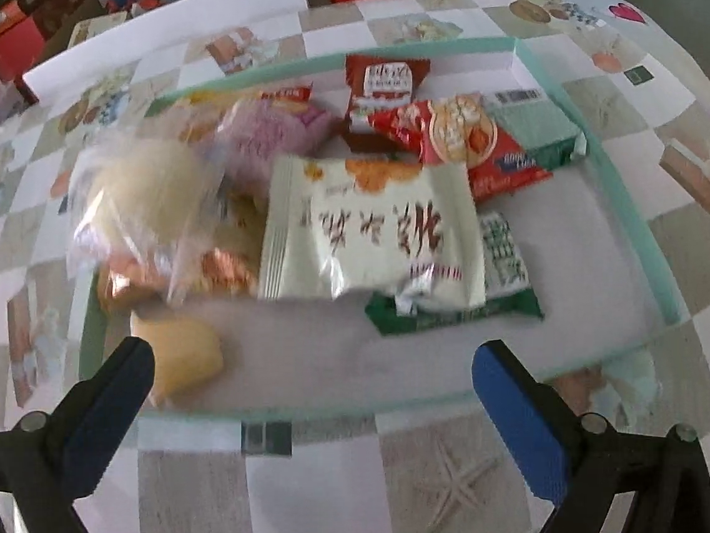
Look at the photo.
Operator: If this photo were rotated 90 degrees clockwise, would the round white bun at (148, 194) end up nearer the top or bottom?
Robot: Top
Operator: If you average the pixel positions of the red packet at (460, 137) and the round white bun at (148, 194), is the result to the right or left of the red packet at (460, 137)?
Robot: Left
